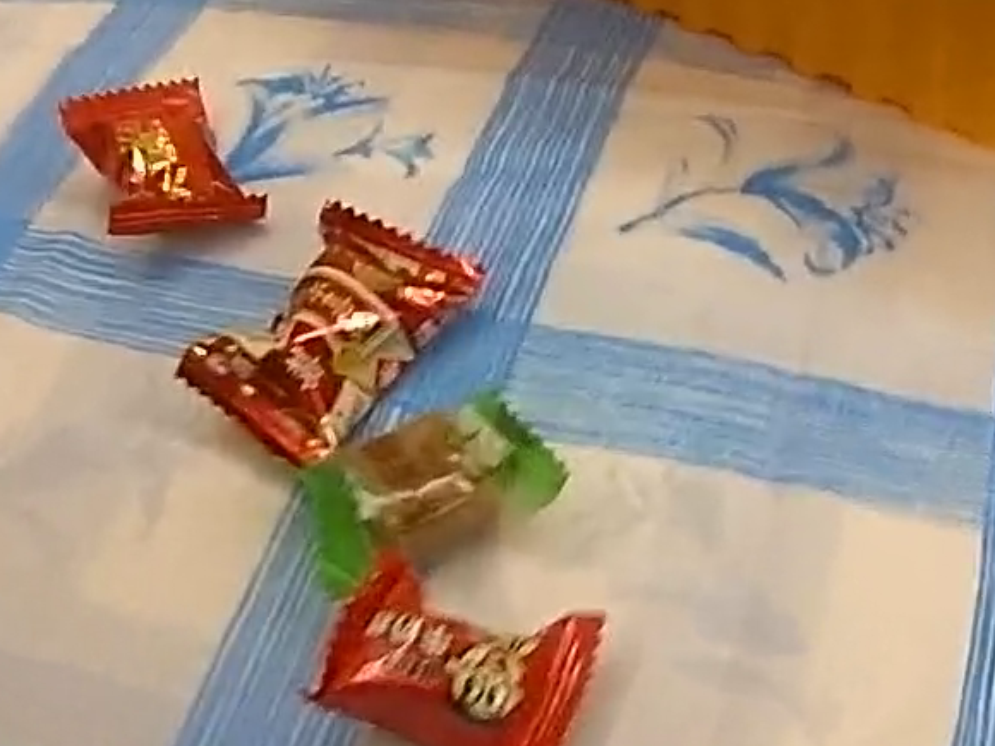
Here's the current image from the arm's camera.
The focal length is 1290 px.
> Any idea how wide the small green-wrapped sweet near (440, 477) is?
2.2 cm
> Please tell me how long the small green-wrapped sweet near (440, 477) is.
3.9 cm
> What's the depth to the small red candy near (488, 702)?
18.3 cm
